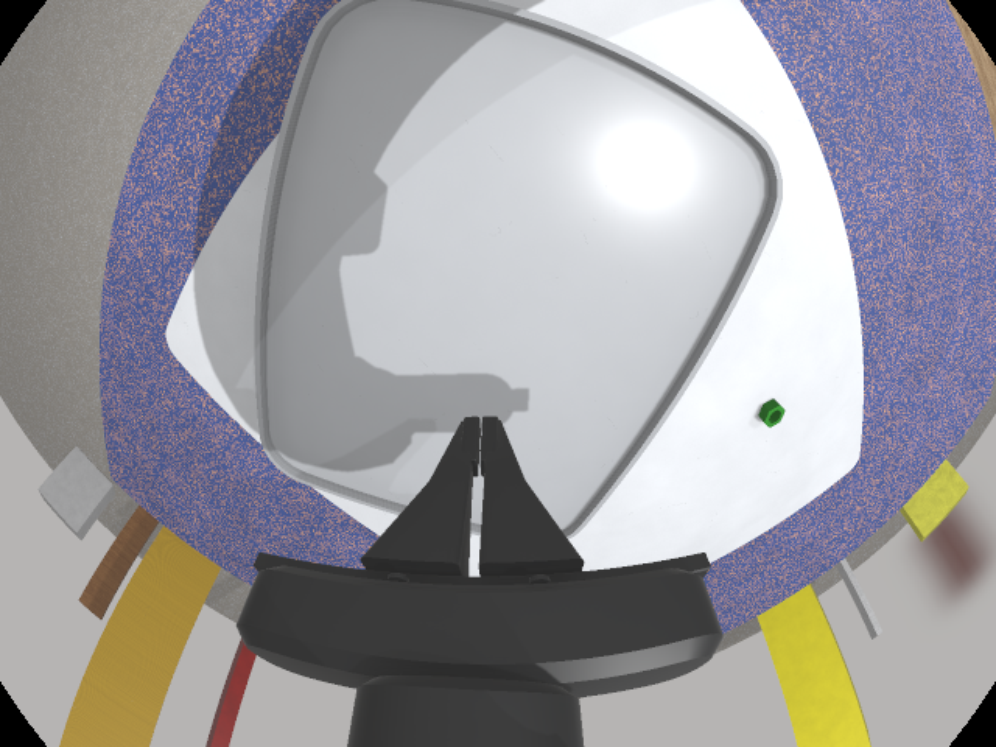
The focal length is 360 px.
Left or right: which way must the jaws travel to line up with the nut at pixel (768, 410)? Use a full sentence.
From the hand's current position, the nut at pixel (768, 410) is to the right.
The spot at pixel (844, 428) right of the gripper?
Yep.
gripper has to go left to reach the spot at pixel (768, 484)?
Nope.
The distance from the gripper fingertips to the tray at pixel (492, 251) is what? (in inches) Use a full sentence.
From the fingertips, the distance to the tray at pixel (492, 251) comes to 2.9 inches.
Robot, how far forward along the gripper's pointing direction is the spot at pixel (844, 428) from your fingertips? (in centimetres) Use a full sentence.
Along where the gripper points, the separation between its tips and the spot at pixel (844, 428) is 3.6 centimetres.
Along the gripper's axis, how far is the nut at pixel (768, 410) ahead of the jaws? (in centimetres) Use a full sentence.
Moving straight along its axis, the tool tip reaches the level of the nut at pixel (768, 410) after 3.1 centimetres.
